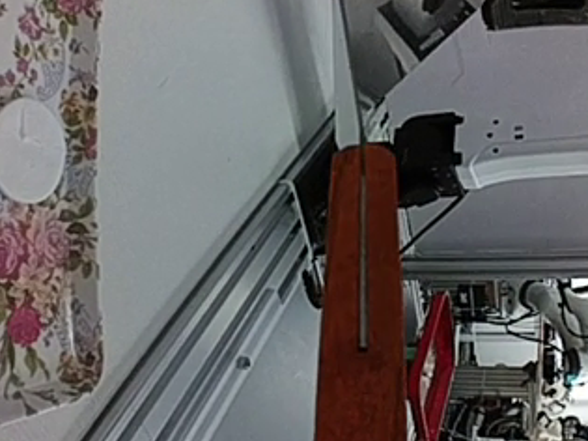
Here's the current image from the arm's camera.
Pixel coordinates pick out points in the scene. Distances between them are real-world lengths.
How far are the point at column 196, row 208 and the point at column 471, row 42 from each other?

About 17.9 in.

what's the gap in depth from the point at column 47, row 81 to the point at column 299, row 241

About 11.5 in.

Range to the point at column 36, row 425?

About 12.8 in.

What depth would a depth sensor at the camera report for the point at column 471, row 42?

About 29.7 in.

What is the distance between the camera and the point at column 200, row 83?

About 19.3 in.

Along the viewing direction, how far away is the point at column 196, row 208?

About 19.1 in.

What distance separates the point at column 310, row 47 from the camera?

About 27.3 in.

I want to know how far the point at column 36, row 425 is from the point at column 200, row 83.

About 11.2 in.

